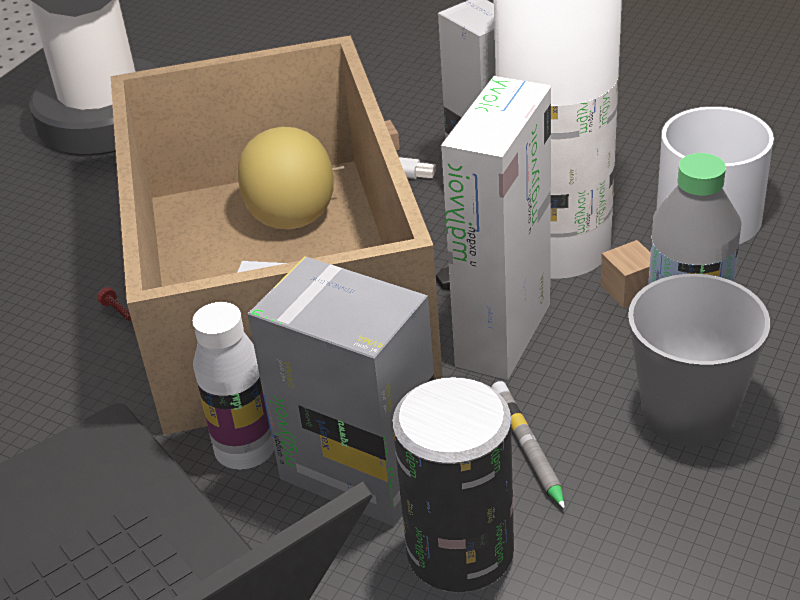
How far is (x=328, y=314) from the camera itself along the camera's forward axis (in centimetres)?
73.3

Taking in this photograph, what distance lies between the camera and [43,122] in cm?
114.9

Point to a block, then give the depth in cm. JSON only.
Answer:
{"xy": [625, 271], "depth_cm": 92.4}

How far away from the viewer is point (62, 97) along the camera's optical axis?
1.16m

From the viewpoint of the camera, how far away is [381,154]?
91.3cm

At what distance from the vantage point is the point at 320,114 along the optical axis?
1076 millimetres

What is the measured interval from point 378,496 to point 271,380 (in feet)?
0.33

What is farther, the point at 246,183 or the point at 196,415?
the point at 246,183

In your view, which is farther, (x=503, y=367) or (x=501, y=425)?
(x=503, y=367)

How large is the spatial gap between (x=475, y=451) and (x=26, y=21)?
2856 mm

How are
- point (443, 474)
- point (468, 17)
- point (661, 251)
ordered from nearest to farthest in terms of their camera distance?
point (443, 474), point (661, 251), point (468, 17)

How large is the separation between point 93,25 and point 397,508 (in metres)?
0.56

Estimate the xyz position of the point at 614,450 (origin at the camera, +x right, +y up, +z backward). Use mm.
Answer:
(142, -100, -831)

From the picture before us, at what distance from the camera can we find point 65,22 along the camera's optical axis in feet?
3.60

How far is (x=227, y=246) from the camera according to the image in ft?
3.38

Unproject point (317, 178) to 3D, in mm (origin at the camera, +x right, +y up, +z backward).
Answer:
(-65, 96, -996)

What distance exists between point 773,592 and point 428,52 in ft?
2.29

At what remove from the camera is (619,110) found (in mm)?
1151
